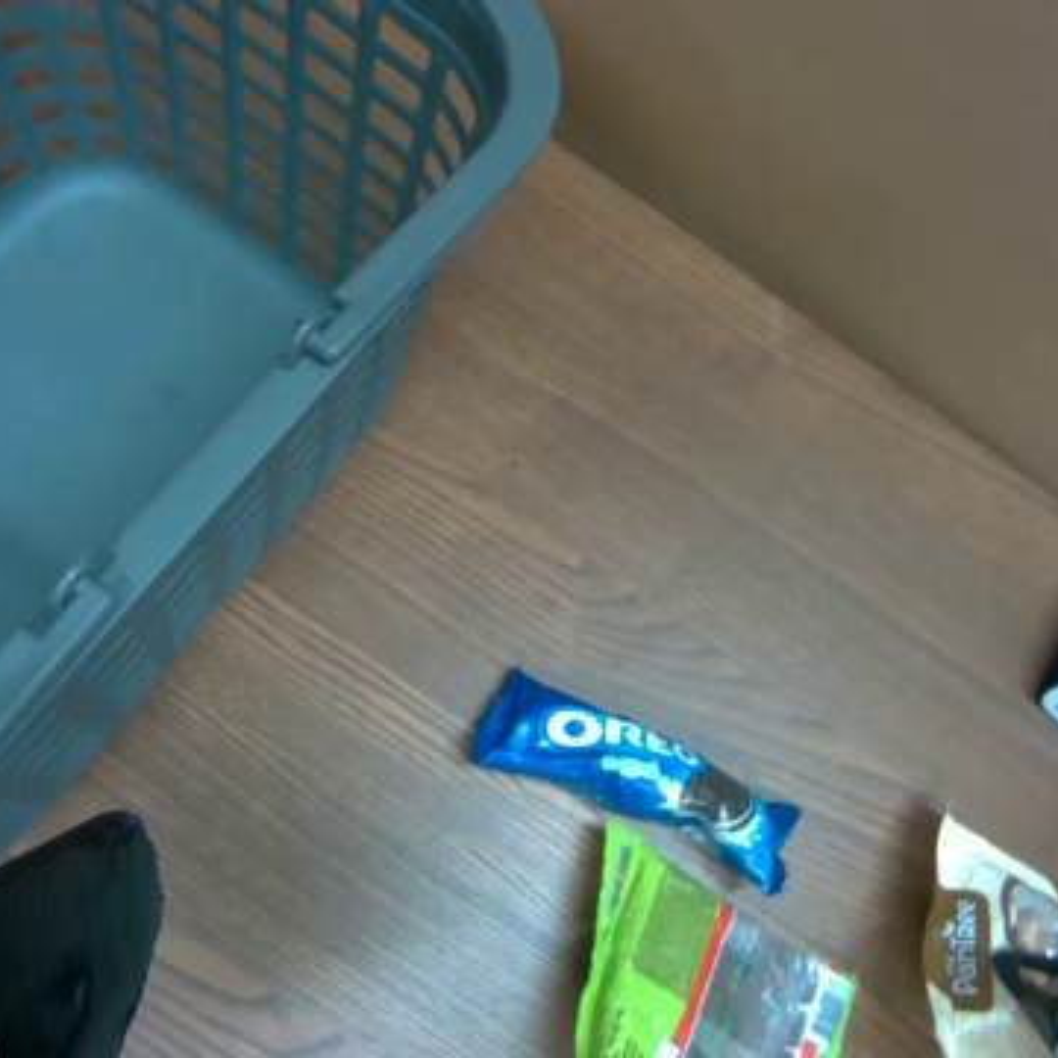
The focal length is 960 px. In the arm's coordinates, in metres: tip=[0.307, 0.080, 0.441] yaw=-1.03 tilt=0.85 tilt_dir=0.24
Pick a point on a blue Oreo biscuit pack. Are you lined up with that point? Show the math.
Blue Oreo biscuit pack: pixel (548, 736)
Spot straight below the gripper: (367, 873)
Error right in the image: about 0.085 m
Error up in the image: about 0.071 m
Image right, in the arm's axes = (cos(yaw), sin(yaw)) = (cos(-1.03), sin(-1.03)) = (0.515, -0.857)
Image up, in the arm's axes = (-sin(yaw), cos(yaw)) = (0.857, 0.515)
Move = error right * image right + error up * image up = 0.085 * (0.515, -0.857) + 0.071 * (0.857, 0.515) = (0.105, -0.036) m
Target = tip + move = (0.307, 0.080) + (0.105, -0.036) = (0.412, 0.044) m
Length of the move = sqrt(0.105^2 + (-0.036)^2) = 0.111 m
Lined up (within 0.02 m)? 0.111 >= 0.02, so no
